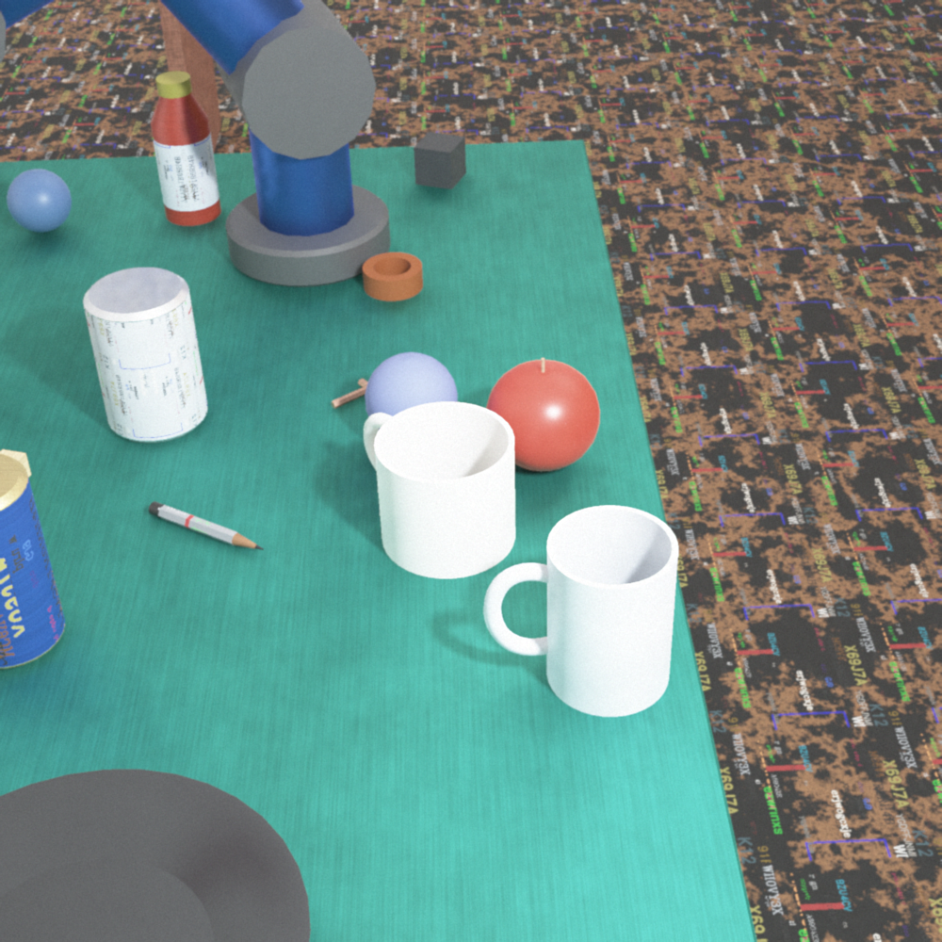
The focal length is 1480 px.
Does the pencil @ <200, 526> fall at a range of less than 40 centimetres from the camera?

No

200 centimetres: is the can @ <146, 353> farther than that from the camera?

No

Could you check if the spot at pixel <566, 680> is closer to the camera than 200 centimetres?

Yes

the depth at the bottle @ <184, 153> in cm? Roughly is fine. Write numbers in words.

One hundred thirty-three centimetres

